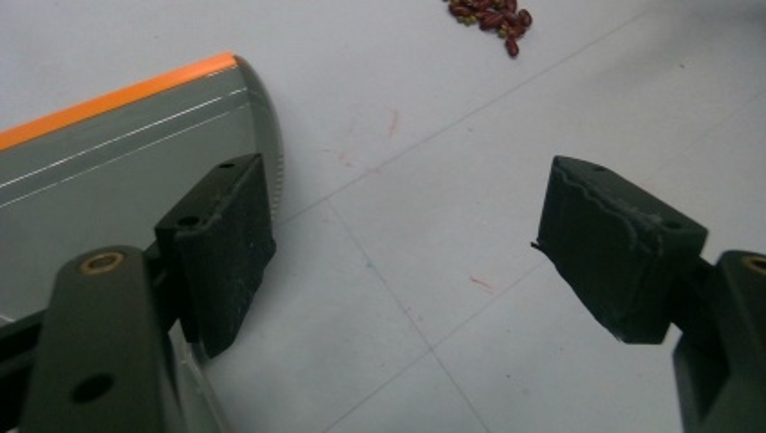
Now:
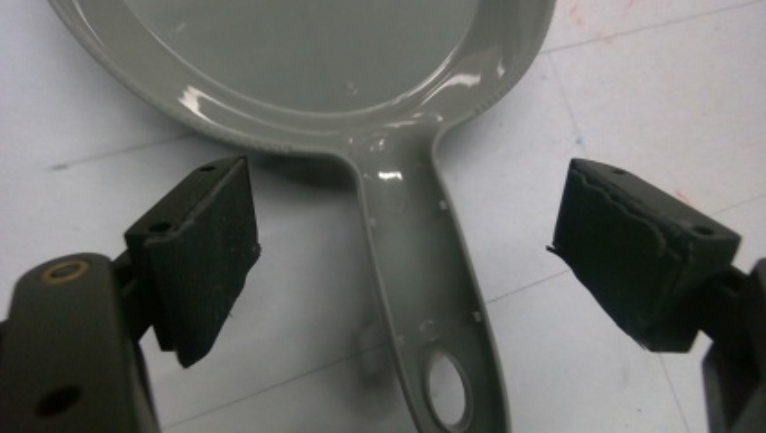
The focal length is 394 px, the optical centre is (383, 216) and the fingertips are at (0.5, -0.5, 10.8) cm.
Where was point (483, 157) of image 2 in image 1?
[283, 309]
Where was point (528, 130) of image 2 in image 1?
[321, 271]
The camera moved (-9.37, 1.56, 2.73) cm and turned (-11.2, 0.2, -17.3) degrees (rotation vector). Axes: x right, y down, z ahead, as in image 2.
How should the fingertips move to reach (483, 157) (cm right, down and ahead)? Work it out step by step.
Match in image 1: (283, 309)
Lens distortion: small
Corrected for the turn = (283, 309) rotated by (11.2, -0.2, 17.3) degrees = (272, 198)
Shift in x = 272 - 483 = -211 px
Pixels from centre = 272 - 383 = -111 px
Depth = (focal length * move right - pixels from centre * move ahead) / shift = (394 * (-9.37) - (-111) * 2.73) / (-211) = (-3691.78 - (-303.03)) / (-211) = -3388.75 / (-211) = 16.1 cm
Right of the camera = (x - centre x) * depth / focal length = (483 - 383) * 16.1 / 394 = 4.1 cm
Down from the camera = (y - centre y) * depth / focal length = (157 - 216) * 16.1 / 394 = -2.4 cm
Offset = (right, down, depth) - fingertips = (4.1, -2.4, 16.1) - (0.5, -0.5, 10.8) = (3.6, -1.9, 5.3) cm
Between the fingers? no
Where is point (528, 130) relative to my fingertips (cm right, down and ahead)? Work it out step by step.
Match in image 1: (321, 271)
Lens distortion: small
Corrected for the turn = (321, 271) rotated by (11.2, -0.2, 17.3) degrees = (318, 174)
Shift in x = 318 - 528 = -210 px
Pixels from centre = 318 - 383 = -65 px
Depth = (focal length * move right - pixels from centre * move ahead) / shift = (394 * (-9.37) - (-65) * 2.73) / (-210) = (-3691.78 - (-177.45)) / (-210) = -3514.33 / (-210) = 16.7 cm
Right of the camera = (x - centre x) * depth / focal length = (528 - 383) * 16.7 / 394 = 6.1 cm
Down from the camera = (y - centre y) * depth / focal length = (130 - 216) * 16.7 / 394 = -3.6 cm
Offset = (right, down, depth) - fingertips = (6.1, -3.6, 16.7) - (0.5, -0.5, 10.8) = (5.6, -3.1, 5.9) cm
Between the fingers? no
